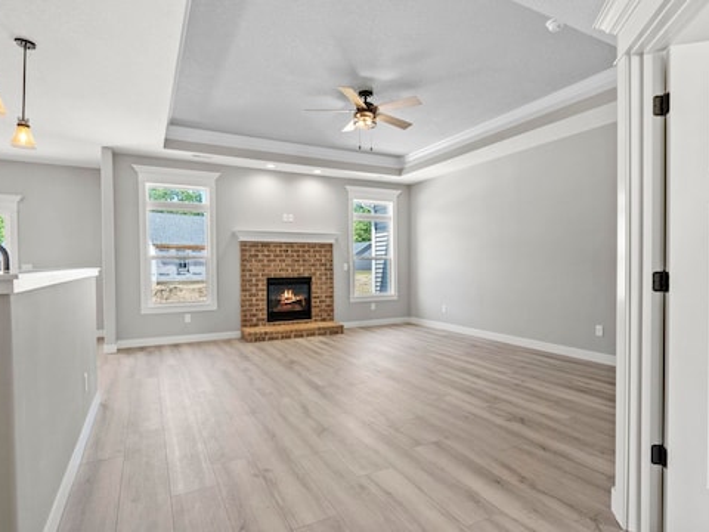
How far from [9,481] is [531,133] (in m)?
5.19

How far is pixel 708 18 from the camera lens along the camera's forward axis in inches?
56.2

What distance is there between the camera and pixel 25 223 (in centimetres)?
627

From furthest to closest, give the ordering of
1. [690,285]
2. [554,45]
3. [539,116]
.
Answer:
[539,116] → [554,45] → [690,285]

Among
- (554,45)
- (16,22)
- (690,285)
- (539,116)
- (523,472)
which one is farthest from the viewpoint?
(539,116)

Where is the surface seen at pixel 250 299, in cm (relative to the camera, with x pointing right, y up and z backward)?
(-162, -52, -652)

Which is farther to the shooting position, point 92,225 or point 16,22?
point 92,225

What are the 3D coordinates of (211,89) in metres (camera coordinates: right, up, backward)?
(-1.48, 1.85, -4.36)

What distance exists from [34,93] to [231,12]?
82.4 inches

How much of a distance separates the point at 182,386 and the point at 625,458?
3.58 m

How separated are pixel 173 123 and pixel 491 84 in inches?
158

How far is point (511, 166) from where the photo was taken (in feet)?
18.0

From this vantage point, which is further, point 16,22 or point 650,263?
point 16,22

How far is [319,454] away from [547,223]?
404cm

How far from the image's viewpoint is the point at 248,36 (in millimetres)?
3326

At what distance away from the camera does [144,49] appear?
2942 millimetres

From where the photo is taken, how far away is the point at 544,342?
5.02 m

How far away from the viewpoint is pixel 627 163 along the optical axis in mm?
1685

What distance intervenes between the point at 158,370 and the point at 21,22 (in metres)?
3.26

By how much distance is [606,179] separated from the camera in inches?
170

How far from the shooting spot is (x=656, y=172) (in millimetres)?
1591

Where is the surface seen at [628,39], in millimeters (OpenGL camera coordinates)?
(1145, 944, -1618)

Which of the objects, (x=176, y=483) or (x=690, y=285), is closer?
(x=690, y=285)
